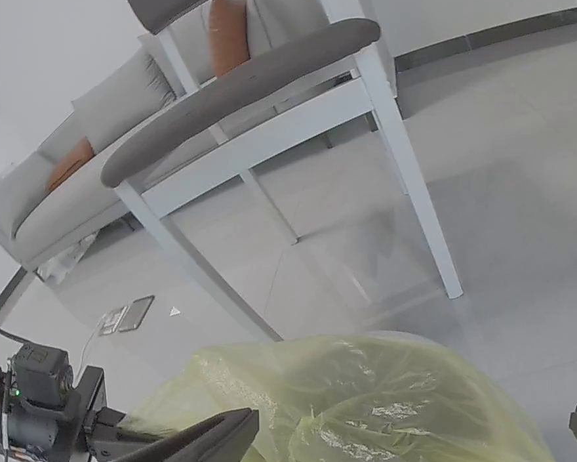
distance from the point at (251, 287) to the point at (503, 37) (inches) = 68.7
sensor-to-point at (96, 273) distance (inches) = 71.2
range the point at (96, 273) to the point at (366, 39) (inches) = 74.7
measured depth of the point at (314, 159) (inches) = 52.1
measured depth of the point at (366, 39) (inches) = 12.5
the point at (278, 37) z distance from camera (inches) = 43.4
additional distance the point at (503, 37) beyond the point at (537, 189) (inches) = 32.6
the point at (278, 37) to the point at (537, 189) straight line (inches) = 37.6
